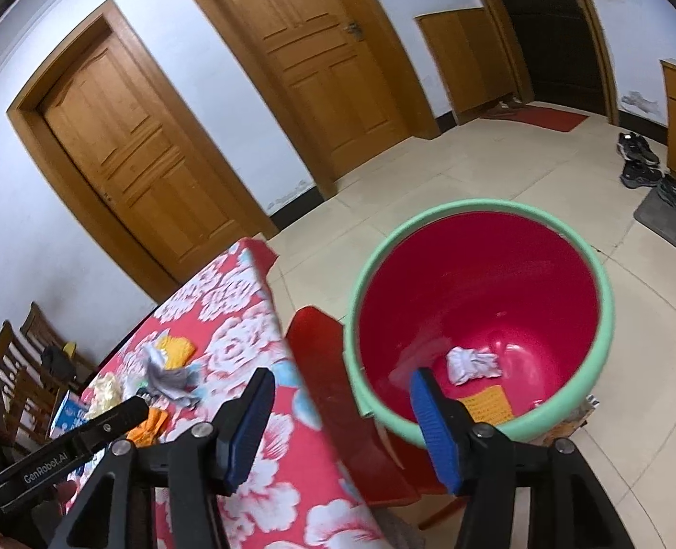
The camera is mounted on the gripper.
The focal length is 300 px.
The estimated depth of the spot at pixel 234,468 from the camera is 0.063 meters.
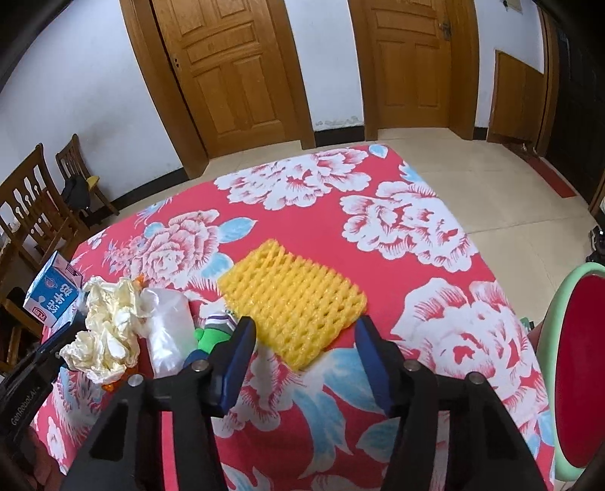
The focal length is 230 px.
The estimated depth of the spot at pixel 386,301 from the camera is 0.134 meters.
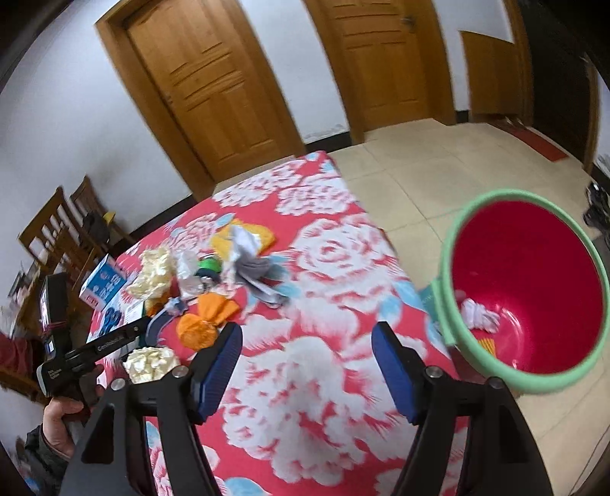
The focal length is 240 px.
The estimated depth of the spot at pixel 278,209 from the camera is 0.317 meters.
